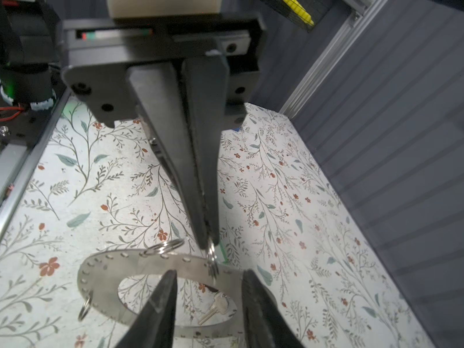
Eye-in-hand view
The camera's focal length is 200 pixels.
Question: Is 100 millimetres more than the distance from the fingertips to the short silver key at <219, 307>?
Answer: no

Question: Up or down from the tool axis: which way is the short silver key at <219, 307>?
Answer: down

